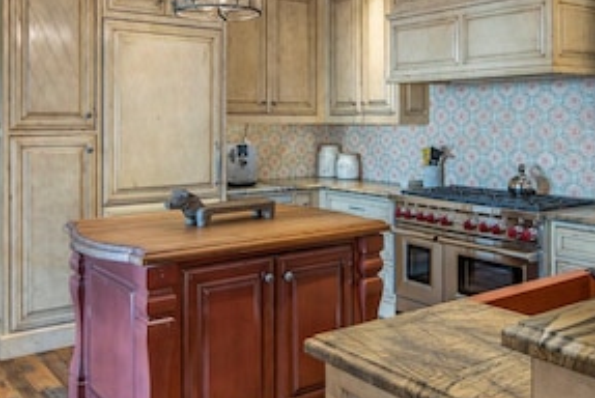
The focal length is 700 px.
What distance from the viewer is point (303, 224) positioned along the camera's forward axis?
2878mm

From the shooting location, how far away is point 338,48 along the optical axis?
206 inches

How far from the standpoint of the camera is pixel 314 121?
5363 millimetres

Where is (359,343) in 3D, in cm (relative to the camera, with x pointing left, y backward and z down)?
(-12, -139, 28)

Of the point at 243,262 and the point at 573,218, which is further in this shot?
the point at 573,218

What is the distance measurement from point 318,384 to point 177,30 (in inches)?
97.9

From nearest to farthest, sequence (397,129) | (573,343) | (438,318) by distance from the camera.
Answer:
(573,343) < (438,318) < (397,129)

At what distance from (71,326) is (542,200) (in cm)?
284

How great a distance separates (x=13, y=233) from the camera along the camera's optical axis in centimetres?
393

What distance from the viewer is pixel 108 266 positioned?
2.71m

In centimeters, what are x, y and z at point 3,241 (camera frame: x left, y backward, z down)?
(166, -394, 24)

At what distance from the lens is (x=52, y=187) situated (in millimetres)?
4031

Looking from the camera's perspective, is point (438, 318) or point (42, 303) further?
point (42, 303)

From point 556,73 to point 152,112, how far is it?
238cm

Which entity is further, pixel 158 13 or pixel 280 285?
pixel 158 13

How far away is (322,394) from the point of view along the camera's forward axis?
2959mm

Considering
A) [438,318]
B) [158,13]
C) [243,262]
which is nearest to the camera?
[438,318]

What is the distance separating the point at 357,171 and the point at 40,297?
2.59 m

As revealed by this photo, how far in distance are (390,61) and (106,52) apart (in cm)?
183

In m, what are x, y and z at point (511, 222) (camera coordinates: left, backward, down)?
(-1.14, -3.75, 0.12)

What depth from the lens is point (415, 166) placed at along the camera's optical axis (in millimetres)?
5136

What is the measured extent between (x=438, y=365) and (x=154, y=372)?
4.72ft

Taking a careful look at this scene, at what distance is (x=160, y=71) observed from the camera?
14.2 ft
